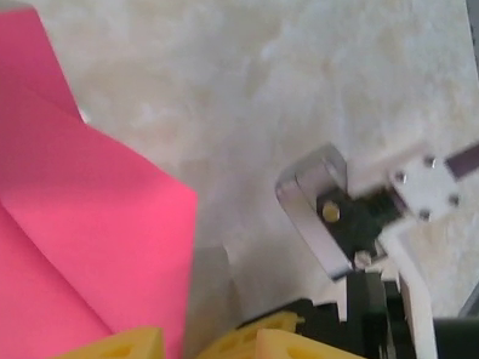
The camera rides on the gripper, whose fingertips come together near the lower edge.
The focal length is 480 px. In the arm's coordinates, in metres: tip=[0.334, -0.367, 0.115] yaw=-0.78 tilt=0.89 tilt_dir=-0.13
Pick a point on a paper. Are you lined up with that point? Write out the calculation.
Paper: pixel (0, 238)
Going straight down, the gripper lands at: (9, 281)
Error right in the image ≈ -0.004 m
Error up in the image ≈ 0.016 m
Image right, in the arm's axes = (cos(yaw), sin(yaw)) = (cos(-0.78), sin(-0.78)) = (0.711, -0.703)
Image up, in the arm's axes = (-sin(yaw), cos(yaw)) = (0.703, 0.711)
Move = error right × image right + error up × image up = -0.004 × (0.711, -0.703) + 0.016 × (0.703, 0.711) = (0.008, 0.014) m
New position = tip + move = (0.334, -0.367) + (0.008, 0.014) = (0.342, -0.353) m
Length of the move = √(0.008² + 0.014²) = 0.016 m
Lined up (within 0.02 m)? 0.016 < 0.02, so yes
